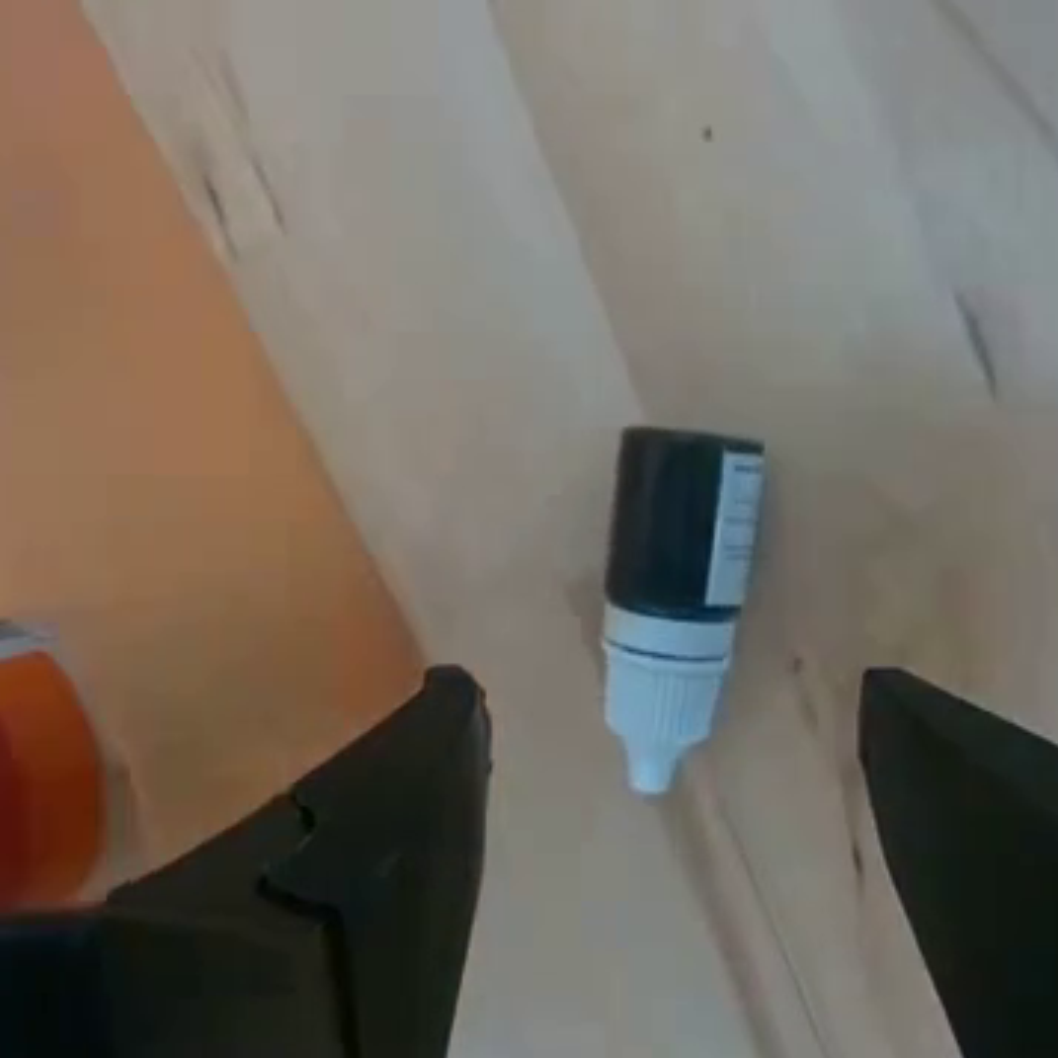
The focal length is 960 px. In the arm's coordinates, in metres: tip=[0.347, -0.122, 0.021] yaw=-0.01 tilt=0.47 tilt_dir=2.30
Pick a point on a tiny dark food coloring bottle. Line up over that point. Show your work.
Tiny dark food coloring bottle: pixel (677, 582)
Going straight down, the gripper lands at: (708, 684)
Gap right in the picture ≈ -0.004 m
Gap up in the picture ≈ 0.013 m
Picture right, in the arm's axes = (cos(yaw), sin(yaw)) = (cos(-0.01), sin(-0.01)) = (1.000, -0.010)
Picture up, in the arm's axes = (-sin(yaw), cos(yaw)) = (0.010, 1.000)
Move = gap right × picture right + gap up × picture up = -0.004 × (1.000, -0.010) + 0.013 × (0.010, 1.000) = (-0.004, 0.013) m
Goal = tip + move = (0.347, -0.122) + (-0.004, 0.013) = (0.343, -0.109) m
Distance to move = √((-0.004)² + 0.013²) = 0.014 m
Lined up to begin with (within 0.02 m)? 0.014 < 0.02, so yes
